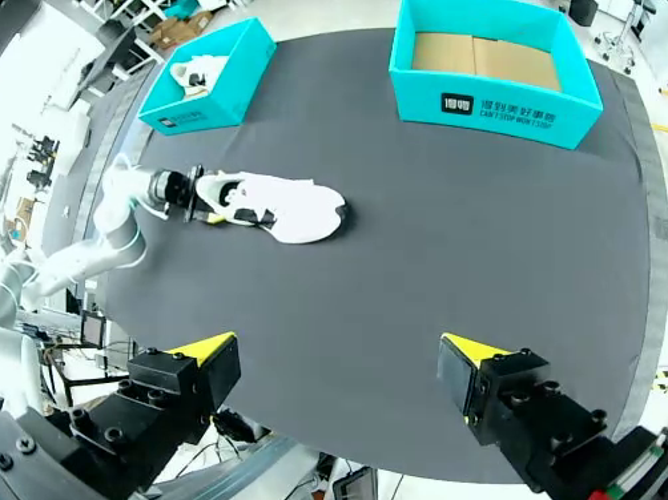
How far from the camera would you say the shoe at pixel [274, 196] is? 18.6 inches
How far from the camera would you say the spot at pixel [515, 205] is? 15.8 inches
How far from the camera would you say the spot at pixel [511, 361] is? 3.0 inches
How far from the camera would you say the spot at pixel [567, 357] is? 12.8 inches
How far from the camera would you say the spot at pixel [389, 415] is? 16.3 inches
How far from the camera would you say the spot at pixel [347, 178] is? 20.1 inches
